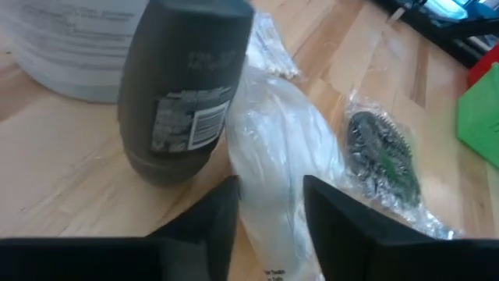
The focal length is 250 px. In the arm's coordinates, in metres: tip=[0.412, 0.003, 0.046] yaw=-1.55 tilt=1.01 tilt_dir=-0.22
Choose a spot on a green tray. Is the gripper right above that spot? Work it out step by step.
Green tray: pixel (479, 101)
Spot straight below the gripper: (271, 190)
Offset right in the image ≈ 0.283 m
Offset up in the image ≈ 0.164 m
Image right, in the arm's axes = (cos(yaw), sin(yaw)) = (cos(-1.55), sin(-1.55)) = (0.021, -1.000)
Image up, in the arm's axes = (-sin(yaw), cos(yaw)) = (1.000, 0.021)
Move = offset right × image right + offset up × image up = 0.283 × (0.021, -1.000) + 0.164 × (1.000, 0.021) = (0.170, -0.280) m
New position = tip + move = (0.412, 0.003) + (0.170, -0.280) = (0.582, -0.277) m
Length of the move = √(0.170² + (-0.280)²) = 0.328 m
Lined up (within 0.02 m)? 0.328 ≥ 0.02, so no
